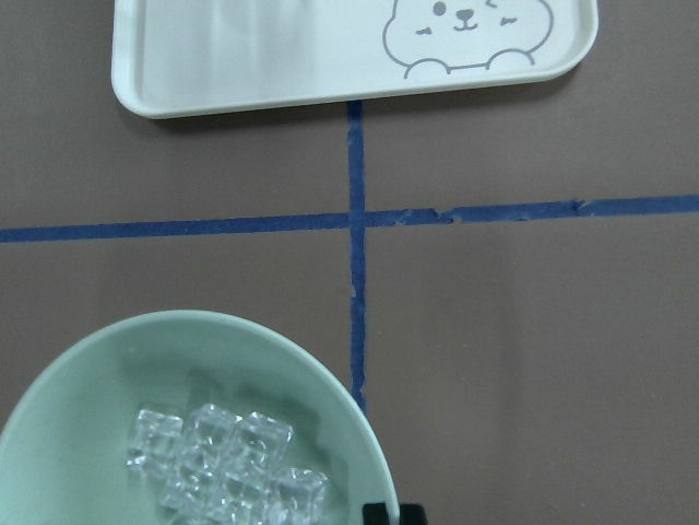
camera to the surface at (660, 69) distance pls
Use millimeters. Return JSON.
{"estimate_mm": 298}

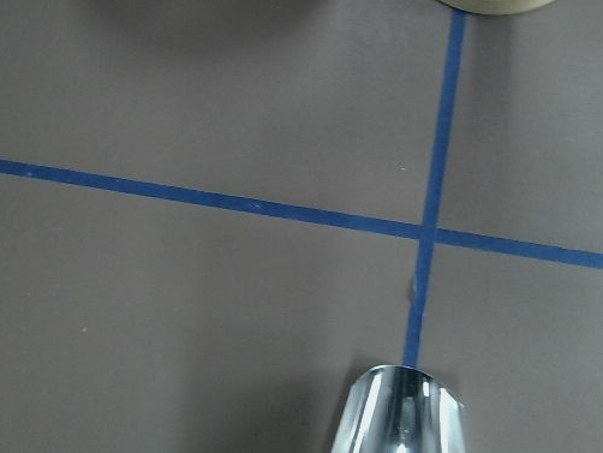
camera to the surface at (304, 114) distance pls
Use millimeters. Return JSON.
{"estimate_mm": 391}

